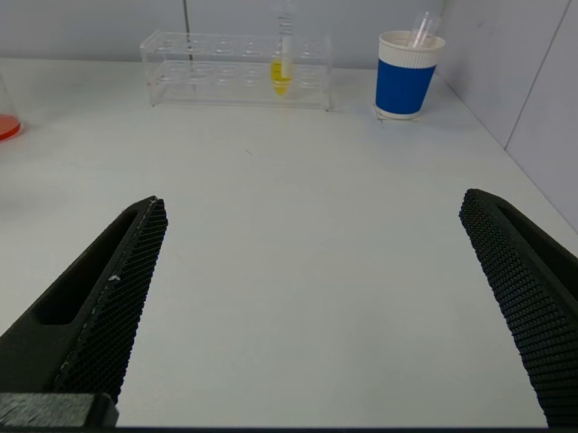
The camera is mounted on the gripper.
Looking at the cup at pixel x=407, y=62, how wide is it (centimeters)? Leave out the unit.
6.3

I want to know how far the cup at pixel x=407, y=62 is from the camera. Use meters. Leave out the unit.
0.450

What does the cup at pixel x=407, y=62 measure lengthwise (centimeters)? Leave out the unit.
9.0

